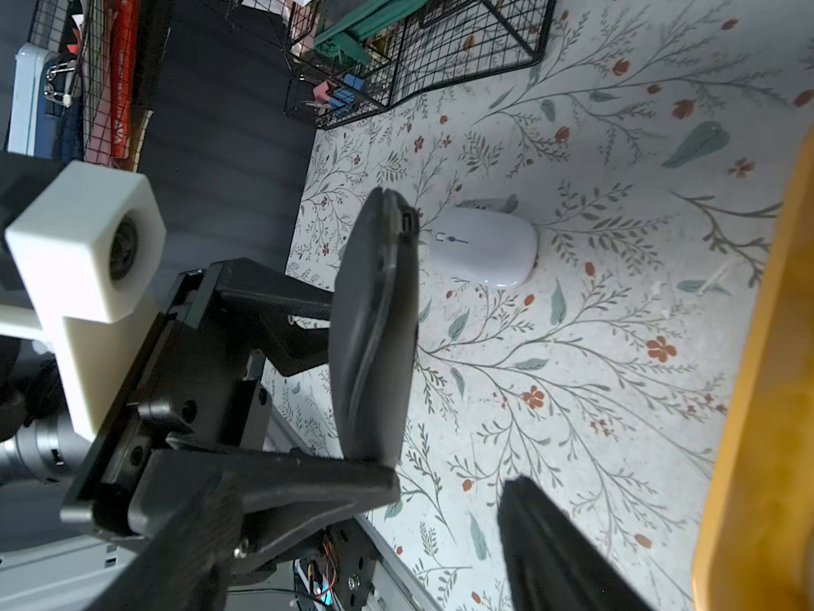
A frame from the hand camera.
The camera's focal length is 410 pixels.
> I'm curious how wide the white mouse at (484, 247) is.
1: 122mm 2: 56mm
2
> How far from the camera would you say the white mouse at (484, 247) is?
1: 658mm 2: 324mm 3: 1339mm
2
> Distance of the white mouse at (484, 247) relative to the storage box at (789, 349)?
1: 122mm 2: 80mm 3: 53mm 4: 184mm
4
